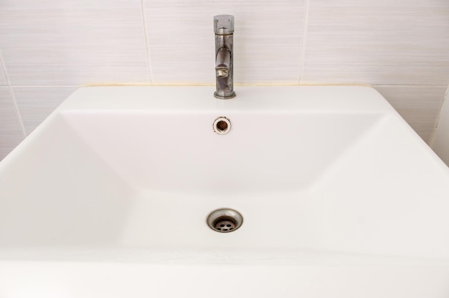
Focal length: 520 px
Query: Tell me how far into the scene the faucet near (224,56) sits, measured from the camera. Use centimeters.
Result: Roughly 93.0 cm.
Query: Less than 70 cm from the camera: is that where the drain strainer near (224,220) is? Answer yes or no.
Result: No
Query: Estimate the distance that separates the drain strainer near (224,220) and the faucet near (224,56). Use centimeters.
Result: I'd say 30.7 cm.
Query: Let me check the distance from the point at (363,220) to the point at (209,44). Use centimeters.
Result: ~44.2 cm
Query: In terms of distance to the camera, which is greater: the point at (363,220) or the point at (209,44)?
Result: The point at (209,44) is further away.
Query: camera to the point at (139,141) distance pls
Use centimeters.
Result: The depth is 98.5 cm.
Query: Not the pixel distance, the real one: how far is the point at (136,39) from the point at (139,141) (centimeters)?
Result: Just about 20.1 cm.
